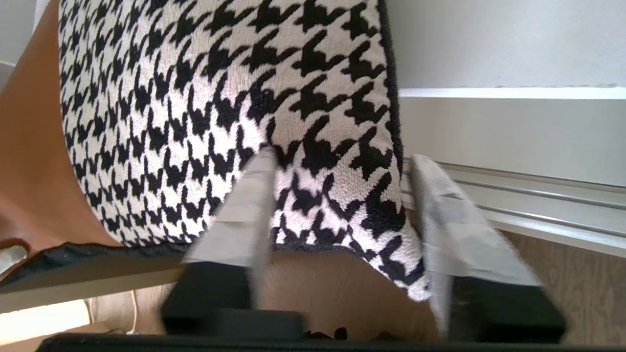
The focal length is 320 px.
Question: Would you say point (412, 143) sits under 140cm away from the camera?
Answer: Yes.

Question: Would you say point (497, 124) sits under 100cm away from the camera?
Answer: Yes.

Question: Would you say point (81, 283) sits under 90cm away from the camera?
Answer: Yes.

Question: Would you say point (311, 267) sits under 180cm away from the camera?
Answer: Yes.

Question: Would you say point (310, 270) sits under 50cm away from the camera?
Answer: No.

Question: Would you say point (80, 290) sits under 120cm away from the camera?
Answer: Yes.

